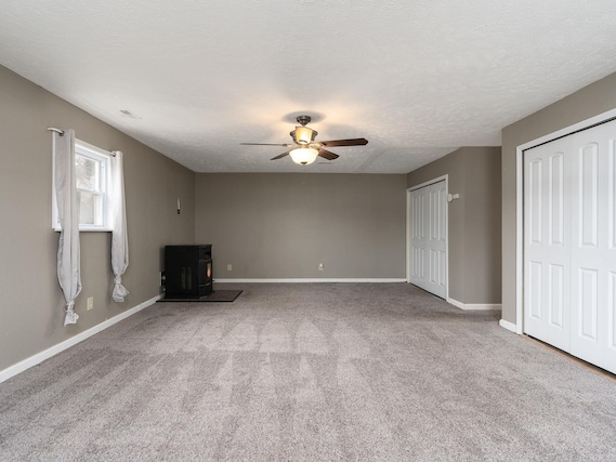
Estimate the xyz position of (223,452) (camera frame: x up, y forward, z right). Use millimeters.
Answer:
(-1143, 1551, -435)

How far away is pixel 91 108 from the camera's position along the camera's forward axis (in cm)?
310

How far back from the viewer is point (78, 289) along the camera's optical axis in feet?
9.32

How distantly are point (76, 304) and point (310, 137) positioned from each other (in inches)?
118

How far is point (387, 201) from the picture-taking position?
686 centimetres

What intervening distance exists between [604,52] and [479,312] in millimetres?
3294

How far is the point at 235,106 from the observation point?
3.01m

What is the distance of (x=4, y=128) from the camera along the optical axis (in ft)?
7.55

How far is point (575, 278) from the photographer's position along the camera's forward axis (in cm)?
278

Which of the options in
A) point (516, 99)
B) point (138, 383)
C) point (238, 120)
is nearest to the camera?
point (138, 383)

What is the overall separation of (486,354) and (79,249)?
401cm

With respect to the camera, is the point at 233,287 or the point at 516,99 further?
the point at 233,287

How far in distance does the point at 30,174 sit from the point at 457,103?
390cm

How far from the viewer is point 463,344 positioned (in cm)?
308

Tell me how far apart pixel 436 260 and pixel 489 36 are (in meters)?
4.13

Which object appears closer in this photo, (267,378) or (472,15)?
(472,15)

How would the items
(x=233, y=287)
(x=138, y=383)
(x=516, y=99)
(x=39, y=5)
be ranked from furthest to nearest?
(x=233, y=287), (x=516, y=99), (x=138, y=383), (x=39, y=5)

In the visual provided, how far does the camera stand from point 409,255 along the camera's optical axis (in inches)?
266

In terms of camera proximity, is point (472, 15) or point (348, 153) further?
point (348, 153)

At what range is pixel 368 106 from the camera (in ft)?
10.0

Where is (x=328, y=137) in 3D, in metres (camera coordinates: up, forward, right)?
(1.27, 4.14, 0.28)

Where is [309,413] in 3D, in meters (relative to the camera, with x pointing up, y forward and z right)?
(-1.14, 1.89, 0.01)

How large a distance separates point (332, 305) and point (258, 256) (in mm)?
2602
